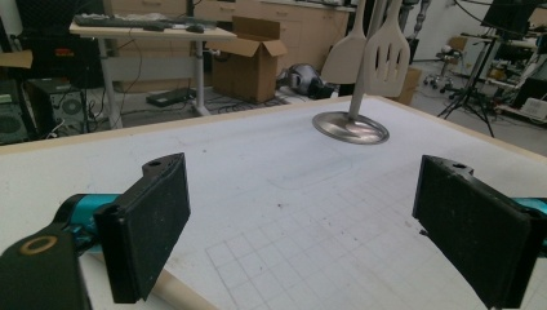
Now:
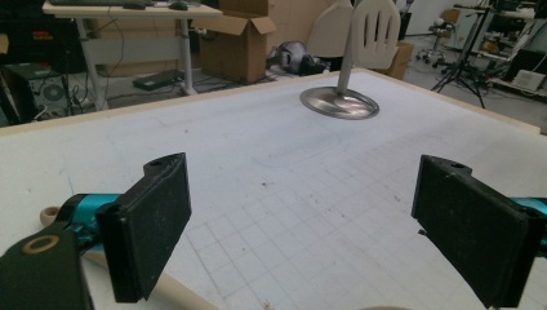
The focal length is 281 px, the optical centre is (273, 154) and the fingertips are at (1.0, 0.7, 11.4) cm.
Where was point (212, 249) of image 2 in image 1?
[231, 267]
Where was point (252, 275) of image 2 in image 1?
[269, 294]
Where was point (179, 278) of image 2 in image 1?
[202, 293]
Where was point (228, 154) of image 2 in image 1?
[245, 175]
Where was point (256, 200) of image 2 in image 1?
[272, 221]
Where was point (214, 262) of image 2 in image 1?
[233, 280]
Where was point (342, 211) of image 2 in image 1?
[355, 234]
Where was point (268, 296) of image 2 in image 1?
out of view
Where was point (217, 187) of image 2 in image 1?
[234, 207]
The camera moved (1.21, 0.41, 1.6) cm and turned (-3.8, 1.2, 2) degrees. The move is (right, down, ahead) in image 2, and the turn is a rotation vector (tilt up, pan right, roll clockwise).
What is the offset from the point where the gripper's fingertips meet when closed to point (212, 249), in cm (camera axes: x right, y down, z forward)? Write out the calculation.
Match in image 1: (231, 267)
Lens distortion: small
Without the rotation = (231, 267) rotated by (3.8, -1.2, -2) degrees = (230, 248)
Shift in x = 230 - 212 = 18 px
Pixels from centre = 230 - 273 = -43 px
Depth = (focal length · move right - pixels from centre · move ahead) / shift = (281 · 1.21 - (-43) · 1.6) / 18 = (340.01 - (-68.8)) / 18 = 408.81 / 18 = 22.7 cm
Right of the camera = (x - centre x) · depth / focal length = (212 - 273) · 22.7 / 281 = -4.9 cm
Down from the camera = (y - centre y) · depth / focal length = (249 - 154) · 22.7 / 281 = 7.7 cm
Offset = (right, down, depth) - fingertips = (-4.9, 7.7, 22.7) - (1.0, 0.7, 11.4) = (-5.9, 7.0, 11.3) cm
Is that point where the fingertips would close? no
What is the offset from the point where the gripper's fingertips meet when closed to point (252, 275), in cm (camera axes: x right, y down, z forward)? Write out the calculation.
Match in image 1: (269, 294)
Lens distortion: small
Without the rotation = (269, 294) rotated by (3.8, -1.2, -2) degrees = (268, 272)
Shift in x = 268 - 252 = 16 px
Pixels from centre = 268 - 273 = -5 px
Depth = (focal length · move right - pixels from centre · move ahead) / shift = (281 · 1.21 - (-5) · 1.6) / 16 = (340.01 - (-8)) / 16 = 348.01 / 16 = 21.8 cm
Right of the camera = (x - centre x) · depth / focal length = (252 - 273) · 21.8 / 281 = -1.6 cm
Down from the camera = (y - centre y) · depth / focal length = (275 - 154) · 21.8 / 281 = 9.4 cm
Offset = (right, down, depth) - fingertips = (-1.6, 9.4, 21.8) - (1.0, 0.7, 11.4) = (-2.6, 8.7, 10.4) cm
Is that point where the fingertips would close? no
